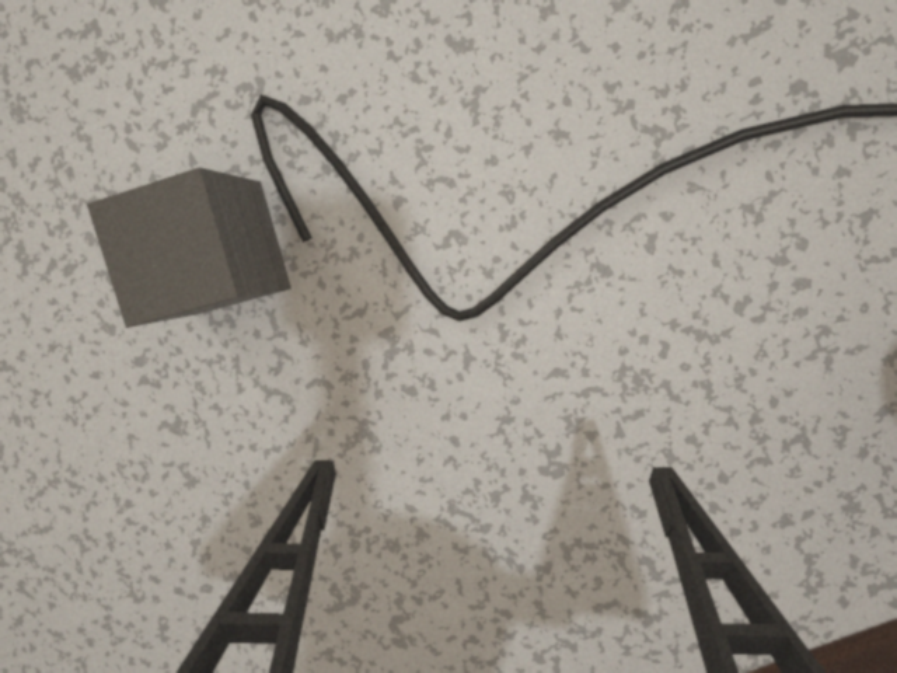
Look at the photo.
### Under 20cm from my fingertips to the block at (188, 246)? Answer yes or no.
Yes.

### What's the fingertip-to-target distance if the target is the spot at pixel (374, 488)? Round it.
Around 8cm to the spot at pixel (374, 488).

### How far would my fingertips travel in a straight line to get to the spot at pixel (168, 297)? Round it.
My estimate: 10cm.

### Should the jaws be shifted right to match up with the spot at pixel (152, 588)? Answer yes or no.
No.

